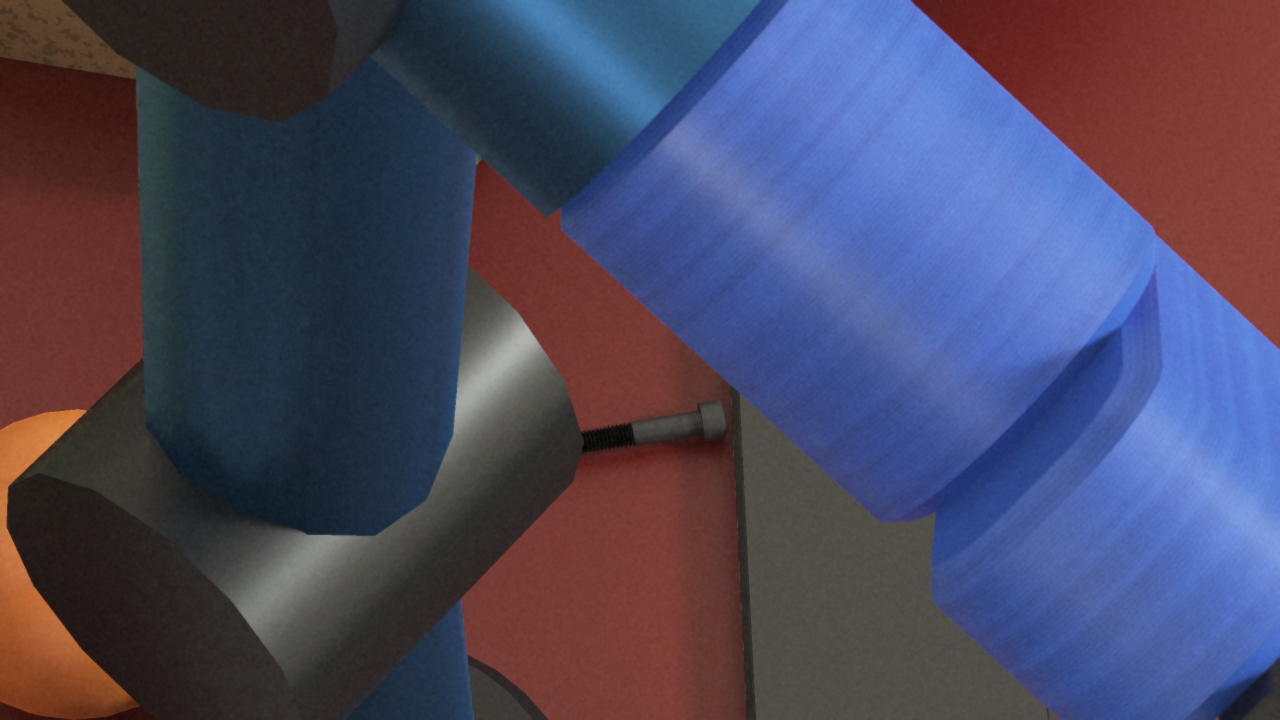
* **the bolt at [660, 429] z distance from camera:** 42 inches
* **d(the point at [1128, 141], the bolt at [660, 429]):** 6 inches
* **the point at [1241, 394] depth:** 26 inches
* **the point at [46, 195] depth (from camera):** 45 inches
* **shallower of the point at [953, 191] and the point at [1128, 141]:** the point at [953, 191]
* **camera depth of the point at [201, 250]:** 30 inches
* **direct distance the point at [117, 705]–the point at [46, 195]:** 7 inches
